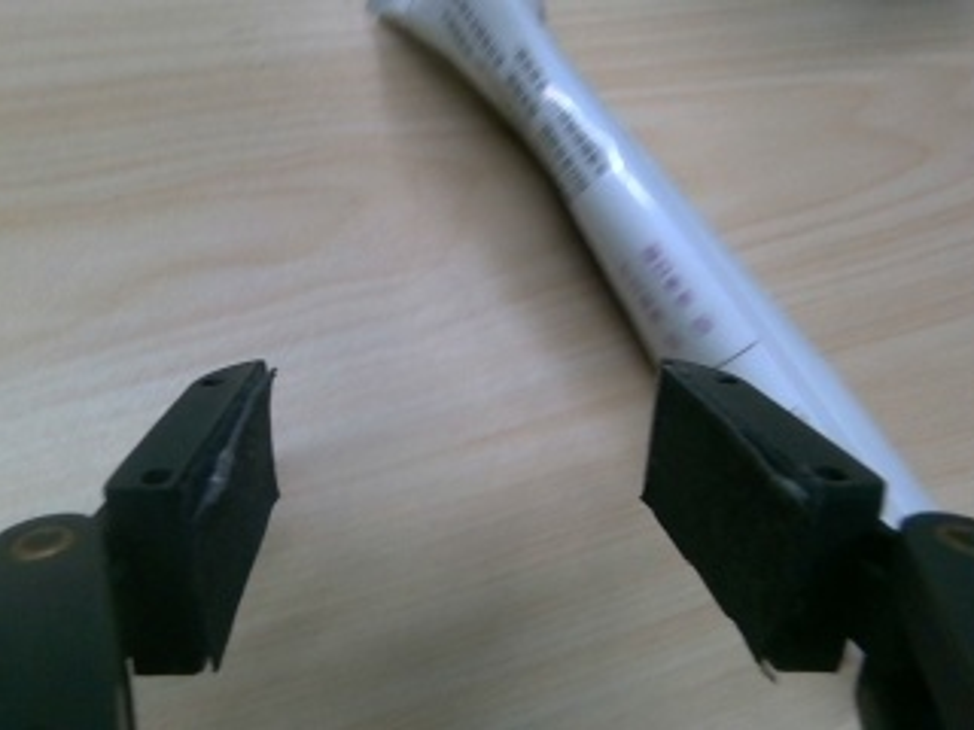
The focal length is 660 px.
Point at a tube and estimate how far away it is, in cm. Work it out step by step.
Pixel: (619, 214)
Edges: (614, 284), (699, 215)
Size in pixels = √((699 − 614)² + (284 − 215)²) = 109 px
Actual size ≈ 2.1 cm
Distance from the camera = focal length × actual size / size in pixels = 660 × 2.1 / 109 = 12.7 cm
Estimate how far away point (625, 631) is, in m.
0.139
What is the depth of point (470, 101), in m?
0.166
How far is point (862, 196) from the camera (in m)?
0.178
